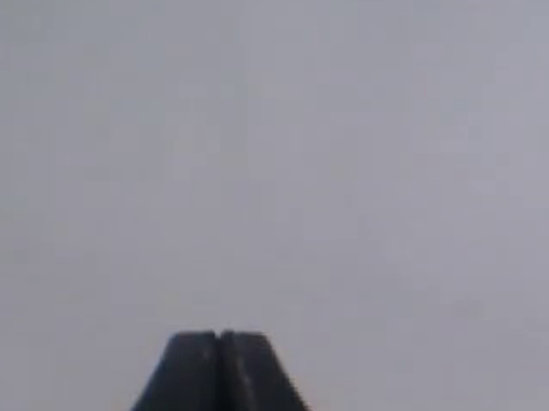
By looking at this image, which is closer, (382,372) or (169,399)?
(169,399)

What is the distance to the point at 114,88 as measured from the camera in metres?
0.647

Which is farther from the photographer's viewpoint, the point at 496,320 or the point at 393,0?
the point at 496,320

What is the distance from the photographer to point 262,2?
0.628 metres

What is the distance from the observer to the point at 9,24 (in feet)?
2.085

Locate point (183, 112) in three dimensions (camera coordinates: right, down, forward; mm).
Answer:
(-71, -72, 651)

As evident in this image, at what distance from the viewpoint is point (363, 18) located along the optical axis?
0.632 metres

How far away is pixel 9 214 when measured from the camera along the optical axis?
0.673m

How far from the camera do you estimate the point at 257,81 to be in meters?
0.645

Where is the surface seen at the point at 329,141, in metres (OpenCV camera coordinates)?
(0.042, -0.049, 0.656)

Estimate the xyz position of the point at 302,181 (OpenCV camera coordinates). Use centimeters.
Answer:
(2.1, -1.9, 66.3)

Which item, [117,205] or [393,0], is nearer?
[393,0]

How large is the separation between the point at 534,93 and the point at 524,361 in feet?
0.695

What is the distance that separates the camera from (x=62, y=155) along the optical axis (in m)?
0.661

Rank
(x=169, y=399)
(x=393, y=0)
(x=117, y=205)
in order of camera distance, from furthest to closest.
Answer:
(x=117, y=205) > (x=393, y=0) > (x=169, y=399)

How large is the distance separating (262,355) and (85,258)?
0.593m

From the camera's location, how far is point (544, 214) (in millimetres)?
665

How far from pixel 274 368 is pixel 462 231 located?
58.5 cm

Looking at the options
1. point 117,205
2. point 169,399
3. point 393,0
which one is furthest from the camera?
point 117,205

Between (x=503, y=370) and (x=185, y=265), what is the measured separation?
0.871 ft

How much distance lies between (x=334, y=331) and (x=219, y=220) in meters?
0.129

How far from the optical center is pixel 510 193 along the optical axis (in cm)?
66.3

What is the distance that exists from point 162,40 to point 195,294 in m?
0.206
